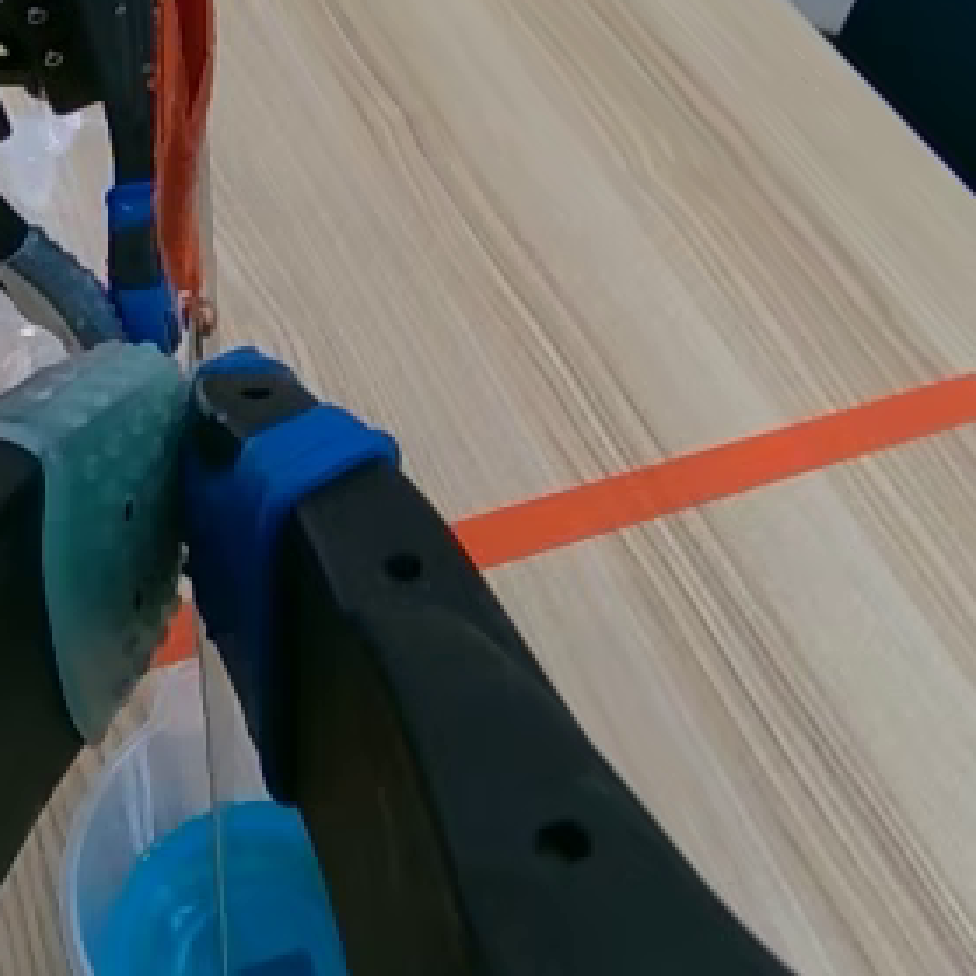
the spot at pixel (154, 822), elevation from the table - 2.6 cm.
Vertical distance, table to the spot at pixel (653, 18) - 0.0 cm.
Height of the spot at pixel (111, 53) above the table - 22.2 cm.
